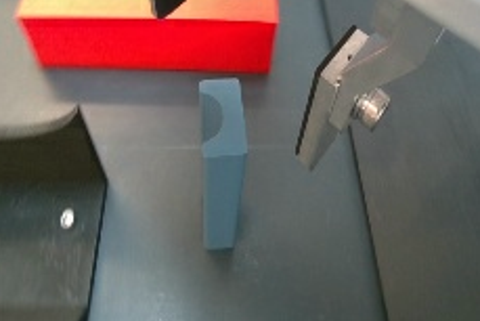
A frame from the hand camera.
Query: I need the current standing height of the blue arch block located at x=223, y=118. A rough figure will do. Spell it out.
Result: Ten centimetres.
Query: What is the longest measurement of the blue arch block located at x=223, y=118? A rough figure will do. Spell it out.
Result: Ten centimetres.
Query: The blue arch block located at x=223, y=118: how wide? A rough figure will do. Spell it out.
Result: Two centimetres.
